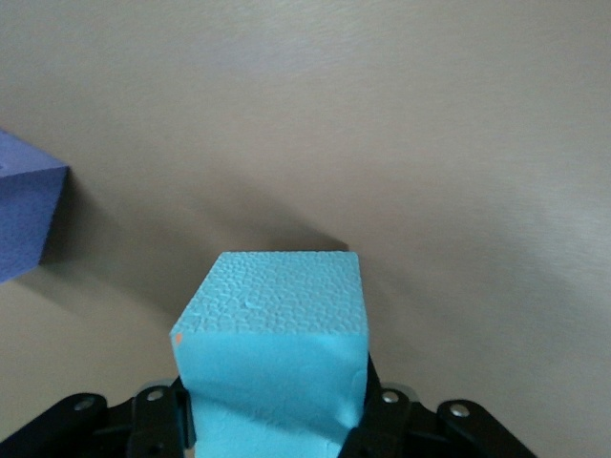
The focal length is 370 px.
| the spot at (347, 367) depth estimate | 4.4 in |
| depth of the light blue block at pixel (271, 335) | 4.3 in |
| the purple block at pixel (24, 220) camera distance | 6.3 in |
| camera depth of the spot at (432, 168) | 5.9 in |
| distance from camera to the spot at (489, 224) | 6.0 in |
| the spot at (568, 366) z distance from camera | 6.7 in |
